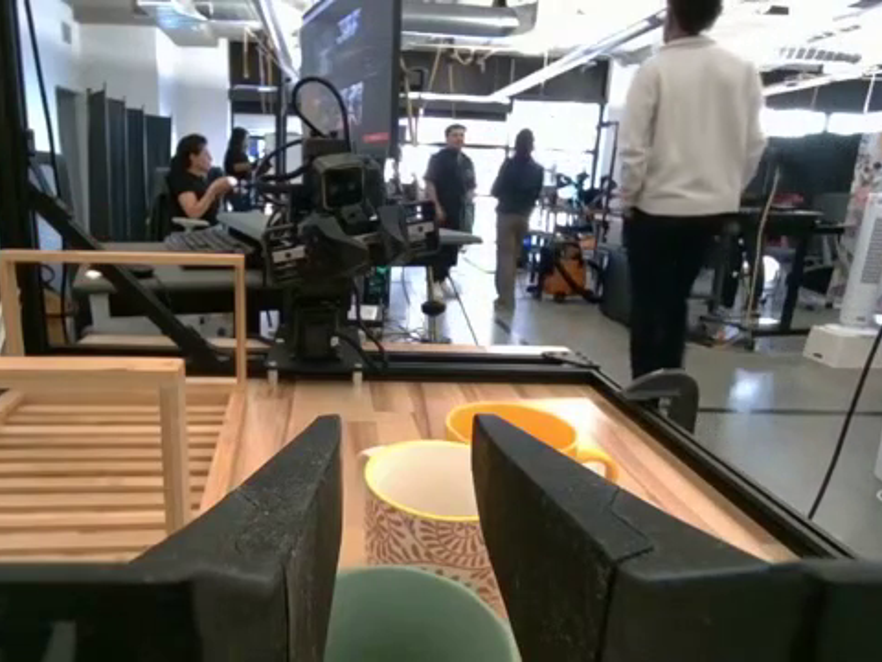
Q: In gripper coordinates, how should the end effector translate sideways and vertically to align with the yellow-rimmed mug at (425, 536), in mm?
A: right by 20 mm / down by 124 mm
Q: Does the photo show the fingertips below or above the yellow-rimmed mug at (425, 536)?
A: above
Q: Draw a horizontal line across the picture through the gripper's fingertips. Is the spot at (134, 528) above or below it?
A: below
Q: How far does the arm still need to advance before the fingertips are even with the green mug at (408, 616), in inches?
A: 3.9 in
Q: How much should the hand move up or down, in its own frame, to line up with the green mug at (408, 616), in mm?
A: down by 146 mm
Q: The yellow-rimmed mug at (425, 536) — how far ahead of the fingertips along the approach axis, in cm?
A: 12.5 cm
